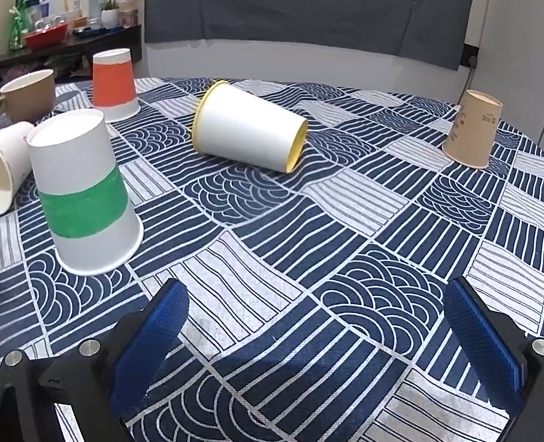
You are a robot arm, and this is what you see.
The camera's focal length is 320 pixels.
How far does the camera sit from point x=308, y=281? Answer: It's about 19.4 cm away.
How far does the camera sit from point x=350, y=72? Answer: It's about 96.0 cm away.
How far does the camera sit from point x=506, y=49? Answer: It's about 68.7 cm away.
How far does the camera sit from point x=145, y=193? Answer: It's about 25.7 cm away.
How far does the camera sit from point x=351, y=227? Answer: It's about 23.6 cm away.
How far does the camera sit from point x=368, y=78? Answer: It's about 96.8 cm away.
